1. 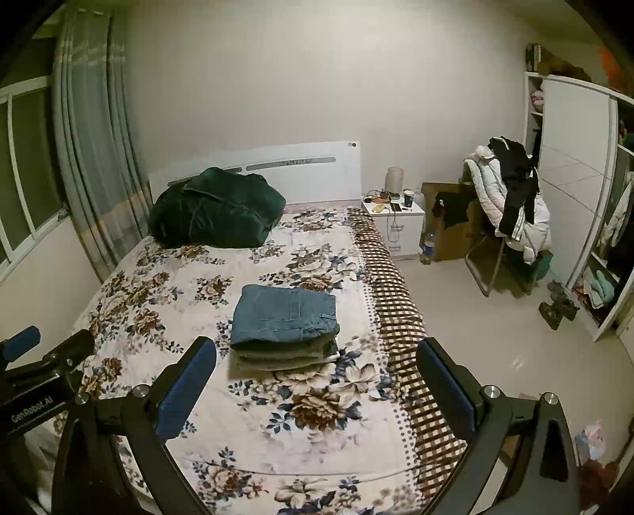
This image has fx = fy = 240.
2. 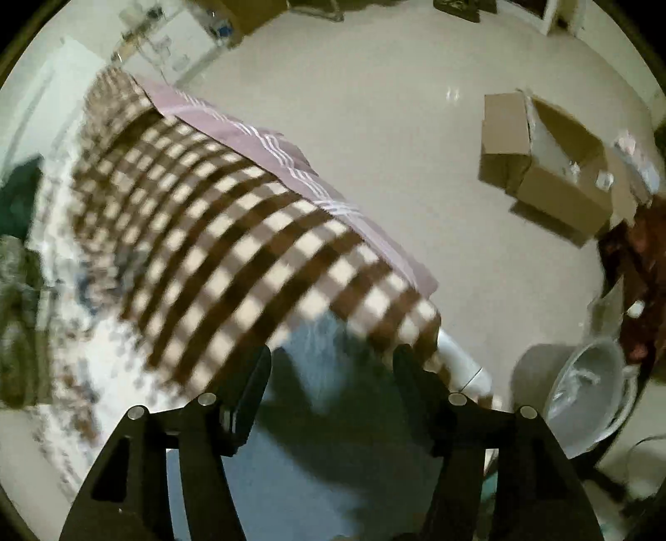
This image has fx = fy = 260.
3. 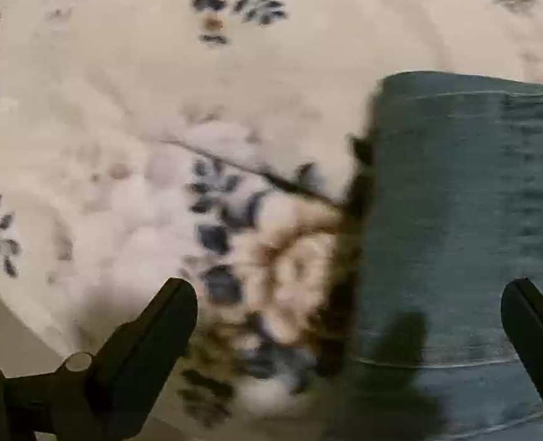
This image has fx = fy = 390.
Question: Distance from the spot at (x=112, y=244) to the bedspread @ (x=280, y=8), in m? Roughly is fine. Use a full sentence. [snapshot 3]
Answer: distance from the bedspread @ (x=280, y=8) to the spot at (x=112, y=244) is roughly 0.2 m

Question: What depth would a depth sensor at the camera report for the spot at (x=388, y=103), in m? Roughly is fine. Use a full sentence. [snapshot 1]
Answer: The photo places the spot at (x=388, y=103) at a depth of 1.6 m.

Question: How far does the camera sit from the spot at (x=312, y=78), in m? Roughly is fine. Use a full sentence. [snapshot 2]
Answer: The camera's distance to the spot at (x=312, y=78) comes out to 0.7 m.

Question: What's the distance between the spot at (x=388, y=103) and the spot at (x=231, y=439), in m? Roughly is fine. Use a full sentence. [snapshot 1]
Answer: The spot at (x=388, y=103) and the spot at (x=231, y=439) sit about 2.2 m from each other.

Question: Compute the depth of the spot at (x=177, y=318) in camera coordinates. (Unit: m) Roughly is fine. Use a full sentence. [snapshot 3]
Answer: The camera's distance to the spot at (x=177, y=318) comes out to 0.1 m.

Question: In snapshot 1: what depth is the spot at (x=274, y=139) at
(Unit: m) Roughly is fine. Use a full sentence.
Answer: Seen from the camera, the spot at (x=274, y=139) lies at a depth of 1.7 m.

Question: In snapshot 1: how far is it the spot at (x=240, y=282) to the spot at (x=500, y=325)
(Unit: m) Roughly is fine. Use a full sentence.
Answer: The distance from the spot at (x=240, y=282) to the spot at (x=500, y=325) is 1.6 m.

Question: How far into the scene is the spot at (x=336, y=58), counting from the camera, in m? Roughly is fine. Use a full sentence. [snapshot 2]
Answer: The camera sees the spot at (x=336, y=58) at a depth of 0.7 m.

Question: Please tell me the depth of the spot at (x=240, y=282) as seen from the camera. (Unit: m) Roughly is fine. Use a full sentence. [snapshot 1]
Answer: The camera depth at the spot at (x=240, y=282) is 1.1 m.

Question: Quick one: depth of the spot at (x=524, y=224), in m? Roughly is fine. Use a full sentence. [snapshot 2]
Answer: The range from the camera to the spot at (x=524, y=224) is 0.4 m.

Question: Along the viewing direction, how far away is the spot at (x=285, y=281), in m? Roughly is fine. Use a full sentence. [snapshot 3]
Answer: The photo places the spot at (x=285, y=281) at a depth of 0.2 m.

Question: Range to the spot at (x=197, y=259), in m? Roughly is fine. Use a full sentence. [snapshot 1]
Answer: The spot at (x=197, y=259) appears at a camera distance of 1.3 m.

